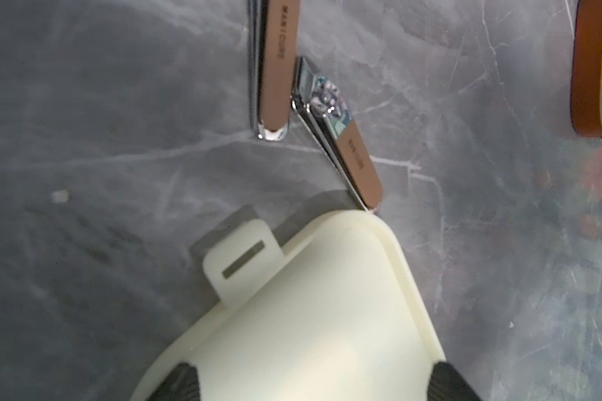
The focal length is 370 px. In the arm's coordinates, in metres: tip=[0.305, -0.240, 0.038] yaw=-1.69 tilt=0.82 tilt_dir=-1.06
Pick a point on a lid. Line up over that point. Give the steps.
Lid: pixel (306, 296)
Going straight down, the gripper lands at: (268, 345)
Gap right in the image ~ 0.015 m
Gap up in the image ~ 0.012 m
Image right, in the arm's axes = (cos(yaw), sin(yaw)) = (cos(-1.69), sin(-1.69)) = (-0.119, -0.993)
Image up, in the arm's axes = (-sin(yaw), cos(yaw)) = (0.993, -0.119)
Move = gap right * image right + gap up * image up = 0.015 * (-0.119, -0.993) + 0.012 * (0.993, -0.119) = (0.010, -0.016) m
Goal = tip + move = (0.305, -0.240) + (0.010, -0.016) = (0.315, -0.256) m
Distance to move = sqrt(0.010**2 + (-0.016)**2) = 0.019 m
Lined up before moving (within 0.02 m)? 0.019 < 0.02, so yes
